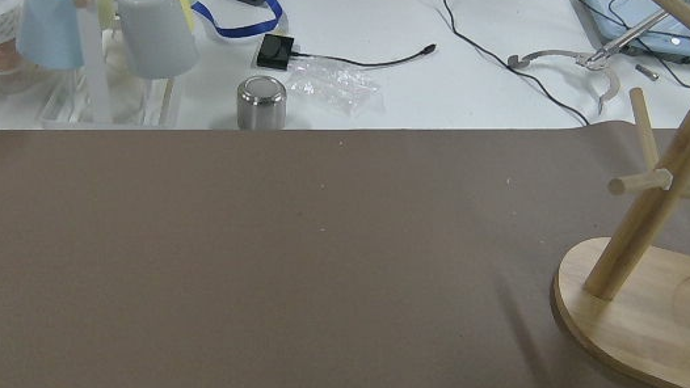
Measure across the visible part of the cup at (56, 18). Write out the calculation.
True size ≈ 5.6 cm
Endpoints: (20, 20), (77, 18)
Size in pixels = sqrt((77 - 20)^2 + (20 - 18)^2) = 57 px
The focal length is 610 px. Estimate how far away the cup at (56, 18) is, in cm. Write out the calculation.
Distance = focal length * true size / size in pixels = 610 * 5.6 / 57 = 59.9 cm
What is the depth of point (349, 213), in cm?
51.7
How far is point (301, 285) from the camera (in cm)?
45.1
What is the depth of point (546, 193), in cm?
58.3
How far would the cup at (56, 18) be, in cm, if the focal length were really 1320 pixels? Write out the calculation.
Distance = focal length * true size / size in pixels = 1320 * 5.6 / 57 = 129.7 cm
